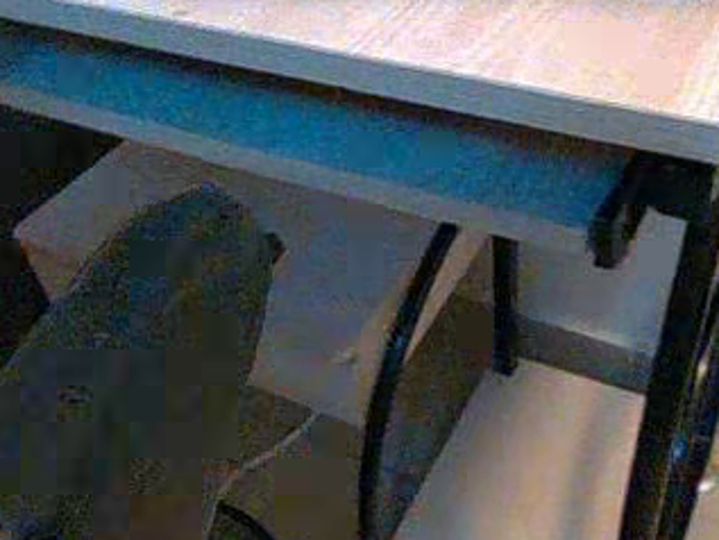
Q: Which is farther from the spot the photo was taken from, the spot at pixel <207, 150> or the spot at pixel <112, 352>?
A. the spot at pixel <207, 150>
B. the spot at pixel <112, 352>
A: A
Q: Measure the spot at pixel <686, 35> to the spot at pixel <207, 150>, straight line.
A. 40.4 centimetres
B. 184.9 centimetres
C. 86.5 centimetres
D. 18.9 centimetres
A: D
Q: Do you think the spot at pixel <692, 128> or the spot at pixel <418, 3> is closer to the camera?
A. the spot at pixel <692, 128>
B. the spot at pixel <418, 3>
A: A
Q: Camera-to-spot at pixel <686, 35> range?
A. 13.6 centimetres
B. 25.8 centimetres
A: B
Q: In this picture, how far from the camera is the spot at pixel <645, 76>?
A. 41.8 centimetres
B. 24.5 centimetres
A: B
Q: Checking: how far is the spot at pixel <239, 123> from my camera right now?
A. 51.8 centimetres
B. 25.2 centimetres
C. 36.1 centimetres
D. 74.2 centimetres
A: C
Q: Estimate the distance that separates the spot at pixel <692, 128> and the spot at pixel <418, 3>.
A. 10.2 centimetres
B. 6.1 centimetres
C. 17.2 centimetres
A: A
